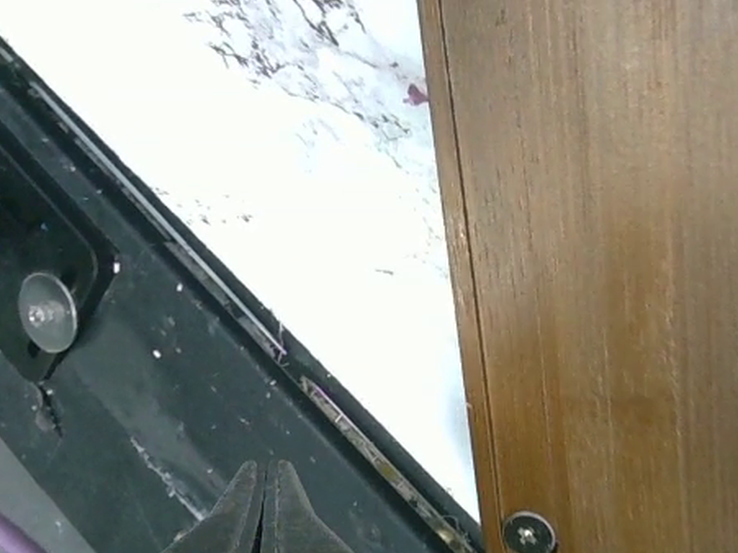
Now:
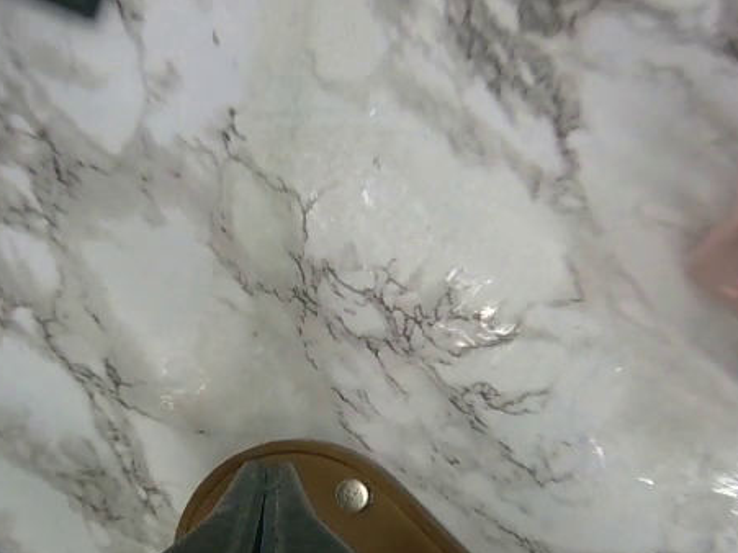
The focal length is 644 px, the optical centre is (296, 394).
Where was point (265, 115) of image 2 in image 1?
out of view
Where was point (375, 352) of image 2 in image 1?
out of view
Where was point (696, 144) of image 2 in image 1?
out of view
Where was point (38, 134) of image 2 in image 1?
out of view
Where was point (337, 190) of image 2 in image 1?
out of view
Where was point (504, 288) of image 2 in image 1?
out of view
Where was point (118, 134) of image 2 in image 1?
out of view
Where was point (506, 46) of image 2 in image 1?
out of view
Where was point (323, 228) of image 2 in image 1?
out of view
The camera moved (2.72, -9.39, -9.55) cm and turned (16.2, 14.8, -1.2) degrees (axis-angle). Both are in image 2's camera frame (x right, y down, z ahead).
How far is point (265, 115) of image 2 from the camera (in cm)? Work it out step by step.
Same point in image 1: out of view, so can't triangulate
Depth by eye ≈ 26.4 cm
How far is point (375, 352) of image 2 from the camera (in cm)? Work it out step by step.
Same point in image 1: out of view, so can't triangulate
Depth by eye ≈ 25.3 cm
